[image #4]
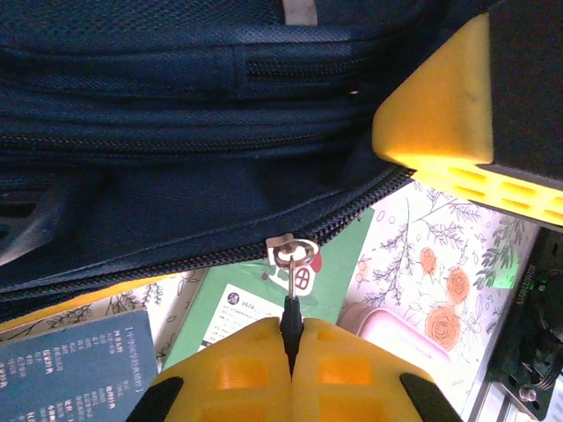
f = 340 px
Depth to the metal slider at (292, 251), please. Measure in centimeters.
approximately 9.3 cm
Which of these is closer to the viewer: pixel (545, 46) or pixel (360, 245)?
pixel (545, 46)
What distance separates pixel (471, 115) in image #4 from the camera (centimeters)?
approximately 7.1 cm
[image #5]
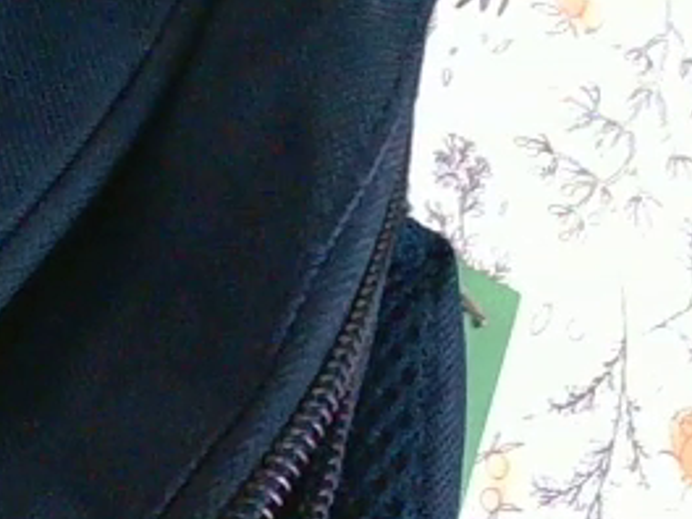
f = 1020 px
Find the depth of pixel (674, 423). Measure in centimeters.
approximately 28.9 cm
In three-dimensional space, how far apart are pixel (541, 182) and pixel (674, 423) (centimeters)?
approximately 7.6 cm
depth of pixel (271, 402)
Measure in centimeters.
approximately 9.4 cm
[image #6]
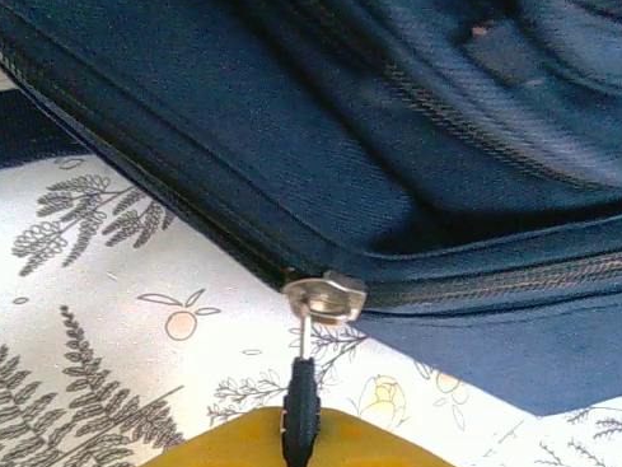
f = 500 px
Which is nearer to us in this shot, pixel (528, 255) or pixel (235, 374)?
pixel (528, 255)
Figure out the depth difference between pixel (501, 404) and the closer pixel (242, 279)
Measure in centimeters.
approximately 2.3 cm
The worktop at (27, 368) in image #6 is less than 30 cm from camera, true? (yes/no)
yes
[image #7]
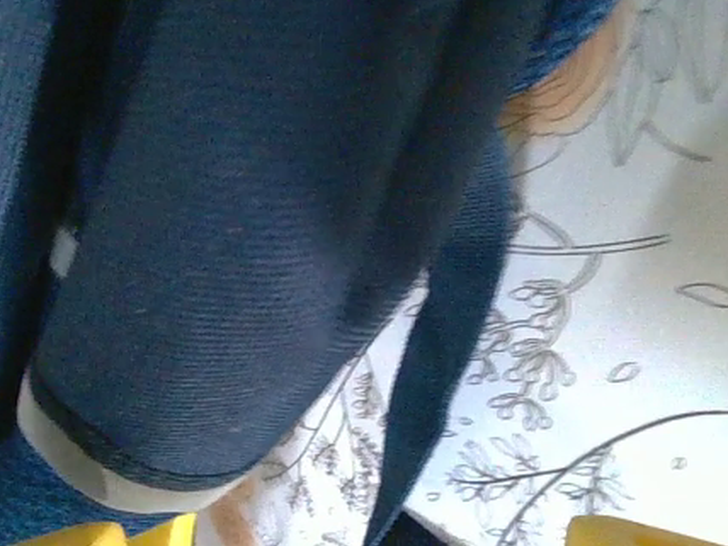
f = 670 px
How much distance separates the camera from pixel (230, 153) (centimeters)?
approximately 7.3 cm
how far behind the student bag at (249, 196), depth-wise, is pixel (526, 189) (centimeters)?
approximately 6.1 cm
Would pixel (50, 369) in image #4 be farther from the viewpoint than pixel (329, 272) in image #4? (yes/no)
no
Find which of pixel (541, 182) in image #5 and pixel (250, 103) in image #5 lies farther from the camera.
pixel (541, 182) in image #5
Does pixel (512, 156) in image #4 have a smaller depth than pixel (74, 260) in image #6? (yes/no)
yes
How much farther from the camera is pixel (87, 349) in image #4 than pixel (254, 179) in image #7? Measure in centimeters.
9.1 cm
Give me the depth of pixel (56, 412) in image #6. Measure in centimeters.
approximately 11.7 cm
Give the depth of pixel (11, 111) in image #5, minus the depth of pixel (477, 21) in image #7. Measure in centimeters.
4.3 cm
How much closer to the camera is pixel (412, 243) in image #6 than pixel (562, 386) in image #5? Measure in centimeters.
15.9 cm
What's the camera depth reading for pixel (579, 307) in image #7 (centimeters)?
approximately 13.4 cm
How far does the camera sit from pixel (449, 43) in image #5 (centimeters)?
approximately 29.5 cm
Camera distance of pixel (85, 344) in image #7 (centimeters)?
approximately 9.1 cm
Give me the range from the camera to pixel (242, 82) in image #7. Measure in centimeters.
approximately 7.1 cm
